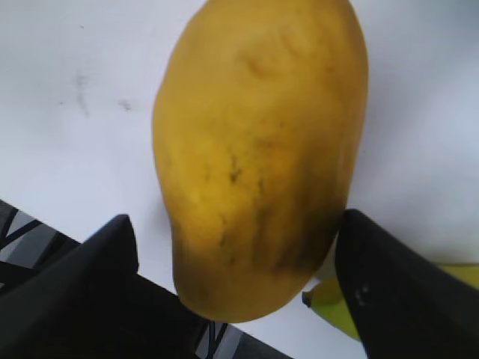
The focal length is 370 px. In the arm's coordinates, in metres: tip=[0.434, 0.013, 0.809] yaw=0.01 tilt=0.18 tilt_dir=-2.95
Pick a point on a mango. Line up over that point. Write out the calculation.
Mango: pixel (262, 149)
Spot straight below the gripper: (237, 242)
Error right in the image ~ 0.008 m
Error up in the image ~ 0.039 m
Image right, in the arm's axes = (cos(yaw), sin(yaw)) = (cos(0.01), sin(0.01)) = (1.000, 0.010)
Image up, in the arm's axes = (-sin(yaw), cos(yaw)) = (-0.010, 1.000)
Move = error right * image right + error up * image up = 0.008 * (1.000, 0.010) + 0.039 * (-0.010, 1.000) = (0.008, 0.039) m
Goal = tip + move = (0.434, 0.013) + (0.008, 0.039) = (0.442, 0.052) m
Distance to move = sqrt(0.008**2 + 0.039**2) = 0.040 m
Already lined up (within 0.02 m)? 0.040 >= 0.02, so no
